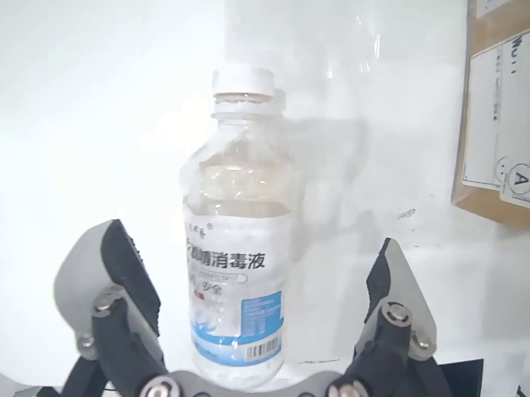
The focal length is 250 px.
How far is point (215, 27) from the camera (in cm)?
14.9
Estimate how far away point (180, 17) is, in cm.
14.8
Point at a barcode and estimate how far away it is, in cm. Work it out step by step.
Location: (251, 352)
Edge pixels: (246, 354), (278, 344)
Apparent span = sqrt((278 - 246)**2 + (354 - 344)**2) = 34 px
Physical span ~ 1.8 cm
Distance from the camera = focal length * physical span / apparent span = 250 * 1.8 / 34 = 13.2 cm
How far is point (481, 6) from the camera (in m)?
0.124
